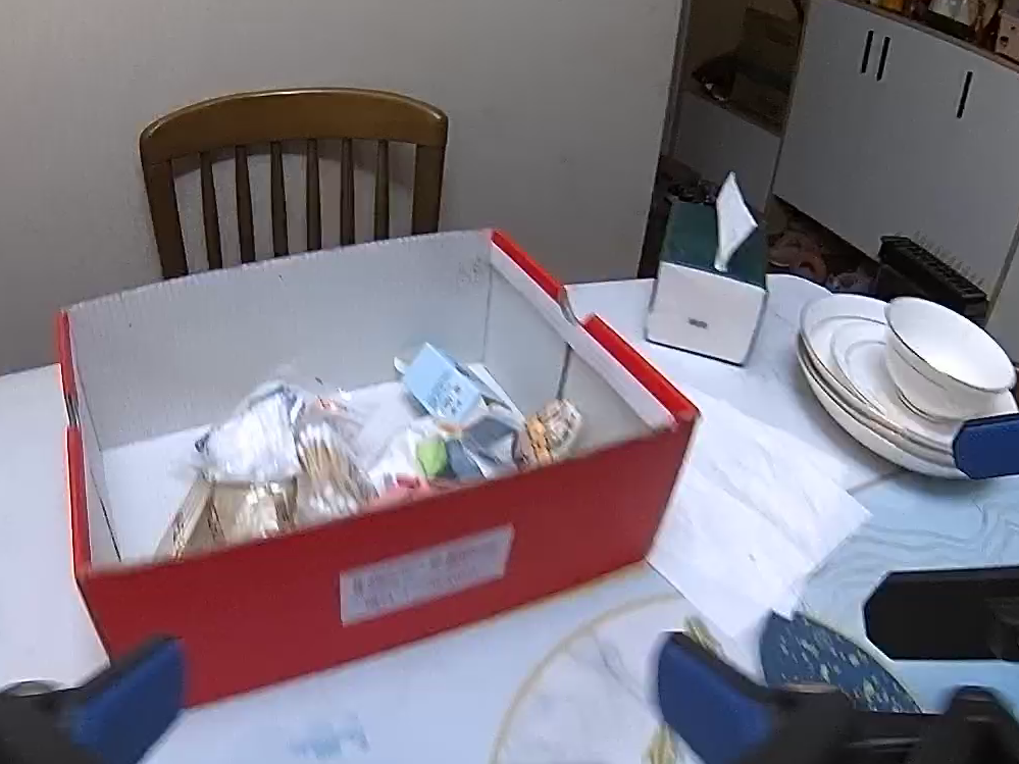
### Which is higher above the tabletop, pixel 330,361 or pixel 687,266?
pixel 687,266

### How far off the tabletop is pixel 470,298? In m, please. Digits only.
0.057

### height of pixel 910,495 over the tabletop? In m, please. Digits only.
0.000

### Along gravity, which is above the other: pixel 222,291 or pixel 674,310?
pixel 222,291

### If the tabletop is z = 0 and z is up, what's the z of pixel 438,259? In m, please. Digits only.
0.090

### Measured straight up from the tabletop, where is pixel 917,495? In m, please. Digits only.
0.000

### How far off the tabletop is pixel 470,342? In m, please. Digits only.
0.022

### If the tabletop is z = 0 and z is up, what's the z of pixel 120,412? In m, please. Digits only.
0.028

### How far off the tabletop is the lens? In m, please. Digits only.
0.316

